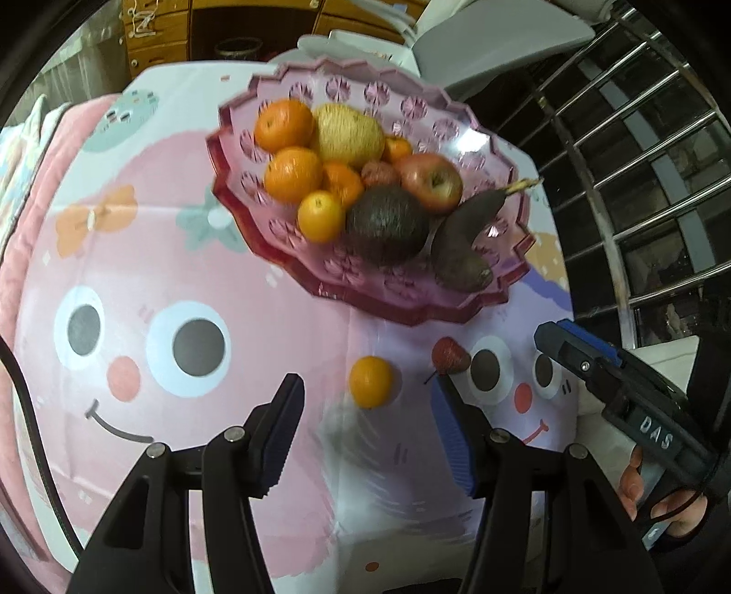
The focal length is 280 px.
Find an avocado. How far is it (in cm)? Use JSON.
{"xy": [387, 225], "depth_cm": 15.9}
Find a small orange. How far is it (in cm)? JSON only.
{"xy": [293, 174], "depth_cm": 15.7}
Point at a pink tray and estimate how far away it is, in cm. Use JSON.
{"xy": [412, 110], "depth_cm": 24.6}
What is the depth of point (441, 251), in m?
0.185
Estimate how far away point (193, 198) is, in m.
0.192
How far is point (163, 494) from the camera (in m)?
0.046
